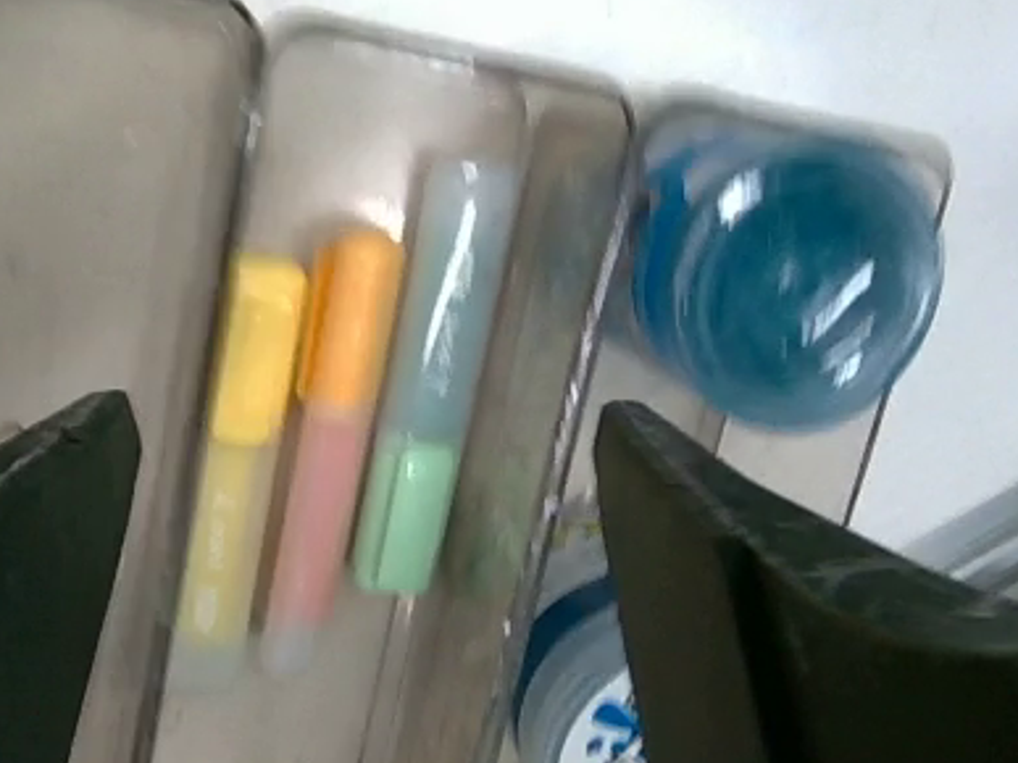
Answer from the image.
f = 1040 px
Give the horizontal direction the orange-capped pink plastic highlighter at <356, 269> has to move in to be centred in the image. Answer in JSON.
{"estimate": "right"}

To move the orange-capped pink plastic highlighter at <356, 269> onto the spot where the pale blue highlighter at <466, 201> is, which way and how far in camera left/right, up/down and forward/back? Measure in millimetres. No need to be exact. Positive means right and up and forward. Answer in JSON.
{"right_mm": 29, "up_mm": 19, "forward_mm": 20}

